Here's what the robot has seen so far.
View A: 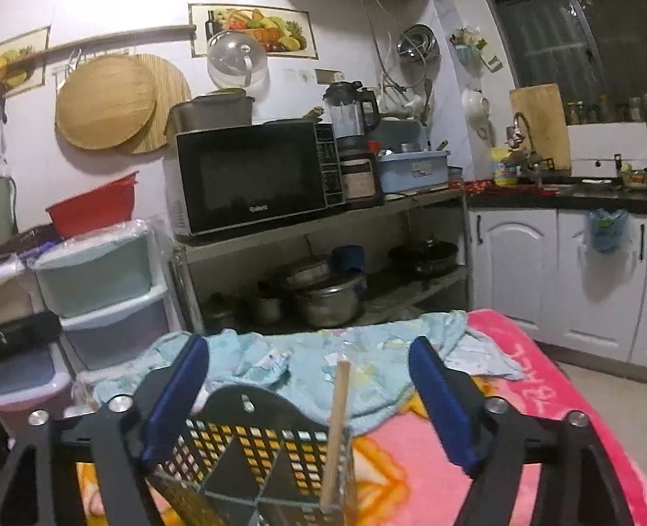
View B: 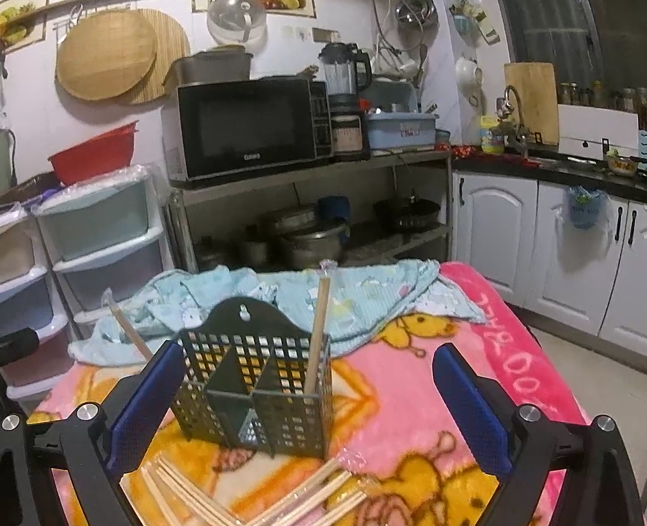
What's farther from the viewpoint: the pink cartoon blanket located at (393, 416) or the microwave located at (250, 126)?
the microwave

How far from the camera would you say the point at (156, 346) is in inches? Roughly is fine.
approx. 19 inches

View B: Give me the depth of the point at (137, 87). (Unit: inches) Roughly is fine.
approx. 32 inches

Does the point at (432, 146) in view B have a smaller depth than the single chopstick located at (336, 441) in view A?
no

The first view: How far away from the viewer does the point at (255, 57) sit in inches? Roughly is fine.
approx. 38 inches

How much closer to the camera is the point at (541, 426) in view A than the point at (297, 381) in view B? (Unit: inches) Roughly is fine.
11 inches

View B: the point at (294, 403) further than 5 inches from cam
yes

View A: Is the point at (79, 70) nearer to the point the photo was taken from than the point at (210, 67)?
yes

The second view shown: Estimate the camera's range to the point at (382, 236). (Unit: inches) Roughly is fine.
approx. 52 inches

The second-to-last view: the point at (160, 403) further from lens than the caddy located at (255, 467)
no

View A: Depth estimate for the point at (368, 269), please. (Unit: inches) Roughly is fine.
approx. 58 inches

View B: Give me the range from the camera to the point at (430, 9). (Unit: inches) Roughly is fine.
approx. 47 inches

